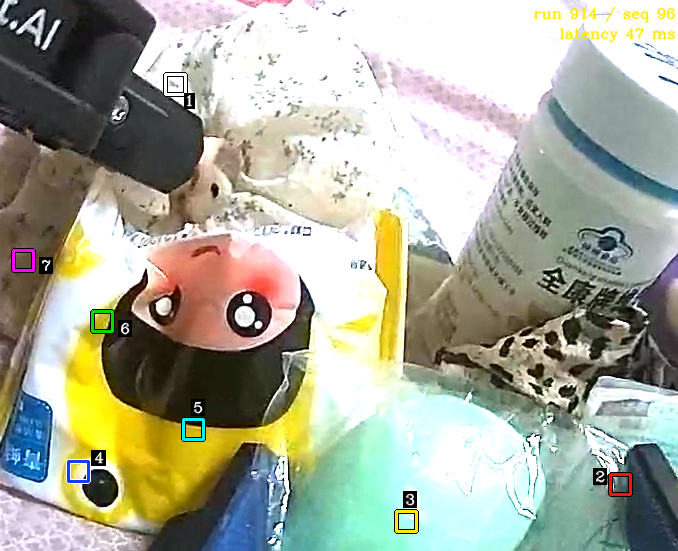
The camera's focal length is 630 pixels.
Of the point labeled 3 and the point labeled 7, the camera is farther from the point labeled 7.
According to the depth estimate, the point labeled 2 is 3.8 inches from the camera.
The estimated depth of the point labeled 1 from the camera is 5.2 inches.
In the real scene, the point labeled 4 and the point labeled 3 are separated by 2.5 inches, point to point.
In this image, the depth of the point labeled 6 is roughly 4.4 inches.
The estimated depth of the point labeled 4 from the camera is 4.3 inches.
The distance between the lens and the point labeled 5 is 4.2 inches.
